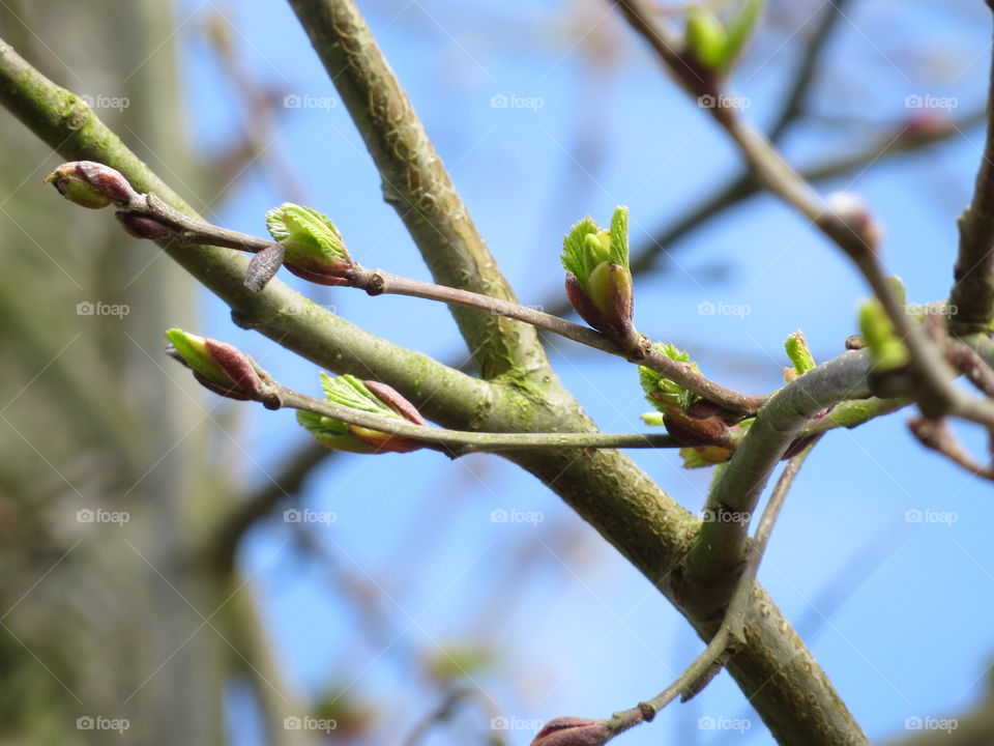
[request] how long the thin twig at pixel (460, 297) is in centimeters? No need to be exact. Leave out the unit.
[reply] 7
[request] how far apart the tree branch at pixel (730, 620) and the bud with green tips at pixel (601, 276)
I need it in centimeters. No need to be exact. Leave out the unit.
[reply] 5
